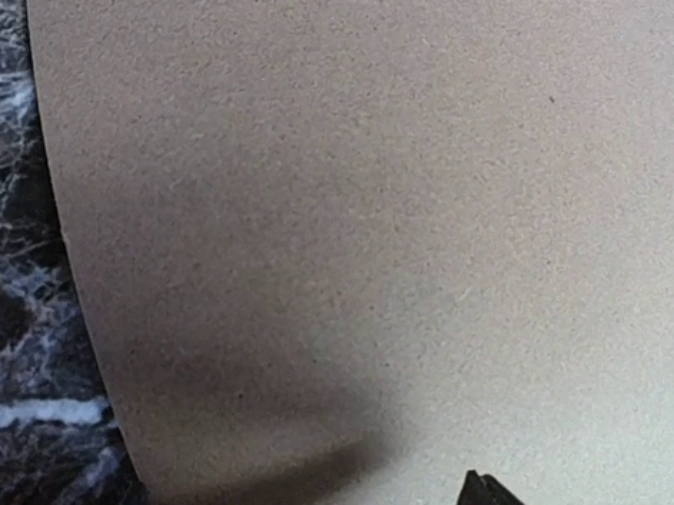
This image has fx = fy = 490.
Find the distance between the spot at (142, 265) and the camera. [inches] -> 3.8 in
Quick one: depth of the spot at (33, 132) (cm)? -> 8.9 cm
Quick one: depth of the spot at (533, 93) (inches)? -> 5.3 in
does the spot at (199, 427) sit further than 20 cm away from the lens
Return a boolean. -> false
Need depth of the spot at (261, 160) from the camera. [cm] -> 10.6 cm
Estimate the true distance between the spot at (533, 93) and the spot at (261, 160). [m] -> 0.085 m
